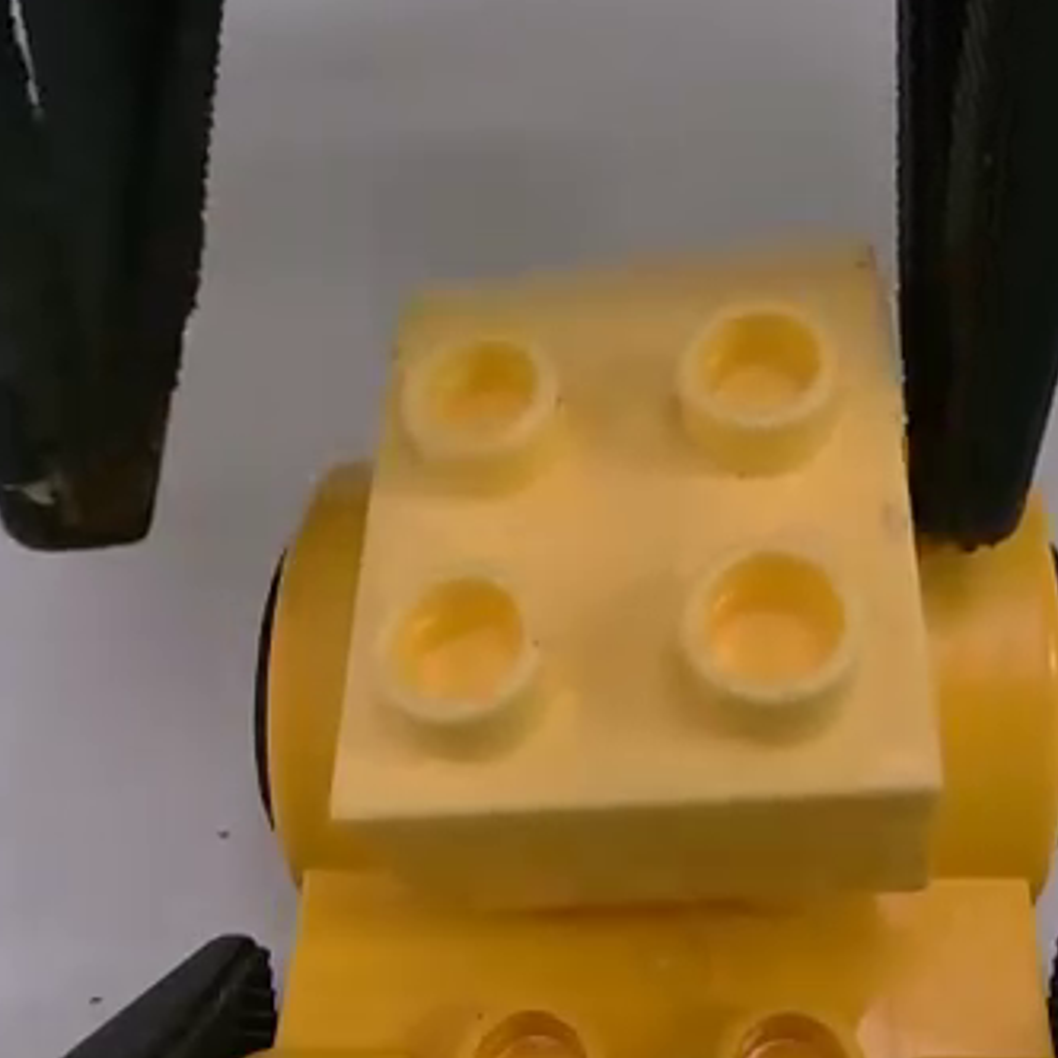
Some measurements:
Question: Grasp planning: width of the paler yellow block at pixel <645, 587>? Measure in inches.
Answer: Something like 1.2 in.

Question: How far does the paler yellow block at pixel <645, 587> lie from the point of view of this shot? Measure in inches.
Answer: I'd estimate 2.7 in.

